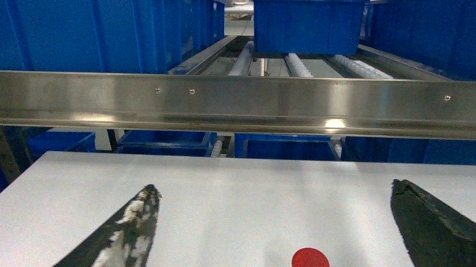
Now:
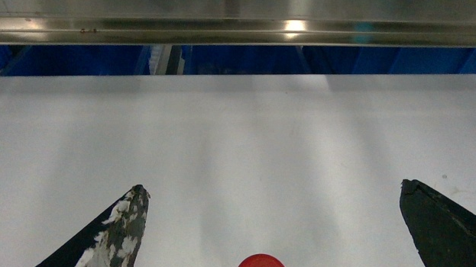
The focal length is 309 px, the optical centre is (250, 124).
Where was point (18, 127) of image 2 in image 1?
[139, 185]
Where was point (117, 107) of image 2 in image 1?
[204, 176]
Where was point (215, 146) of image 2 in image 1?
[273, 203]
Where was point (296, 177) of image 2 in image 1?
[333, 227]
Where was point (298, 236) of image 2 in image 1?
[336, 265]
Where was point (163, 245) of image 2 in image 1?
[237, 262]
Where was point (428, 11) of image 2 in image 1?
[420, 113]
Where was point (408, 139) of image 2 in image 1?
hidden
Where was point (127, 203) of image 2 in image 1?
on the gripper
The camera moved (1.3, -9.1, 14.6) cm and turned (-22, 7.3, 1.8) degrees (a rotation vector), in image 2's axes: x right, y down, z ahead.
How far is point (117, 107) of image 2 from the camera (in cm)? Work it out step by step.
In image 1: (204, 176)
Lens distortion: small
Without the rotation = (204, 176) rotated by (22, -7.3, -1.8) degrees = (161, 58)
Shift in y = 58 - 107 = -49 px
Pixels from centre = 58 - 124 = -66 px
Depth = (focal length * move down - pixels from centre * move ahead) / shift = (309 * (-9.1) - (-66) * 14.6) / (-49) = (-2811.9 - (-963.6)) / (-49) = -1848.3 / (-49) = 37.7 cm
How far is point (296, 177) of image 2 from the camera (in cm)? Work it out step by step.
In image 1: (333, 227)
Lens distortion: small
Without the rotation = (333, 227) rotated by (22, -7.3, -1.8) degrees = (290, 102)
Shift in y = 102 - 177 = -75 px
Pixels from centre = 102 - 124 = -22 px
Depth = (focal length * move down - pixels from centre * move ahead) / shift = (309 * (-9.1) - (-22) * 14.6) / (-75) = (-2811.9 - (-321.2)) / (-75) = -2490.7 / (-75) = 33.2 cm
